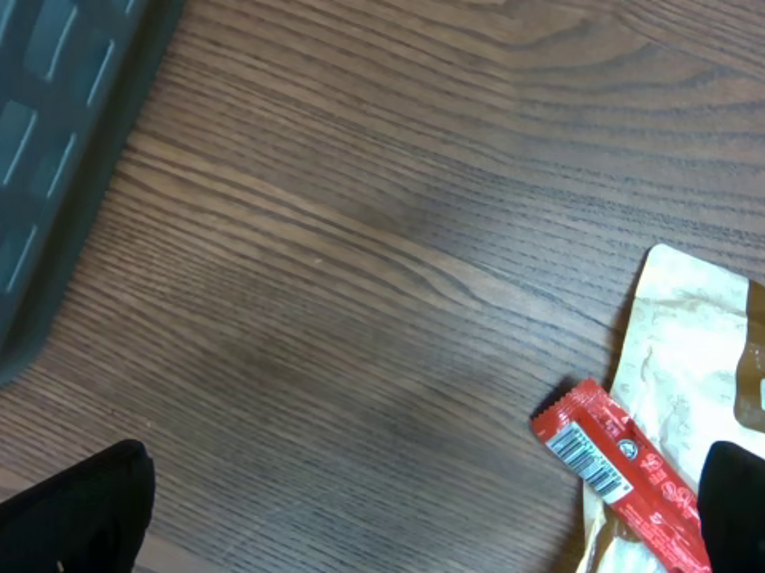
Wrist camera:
**Question:** Would the brown snack pouch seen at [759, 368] be on the right or left hand side of a person looking over the camera's shoulder?
**Answer:** right

**Question:** Should the camera swing right or left to bring the brown snack pouch toward the centre of the view?
**Answer:** right

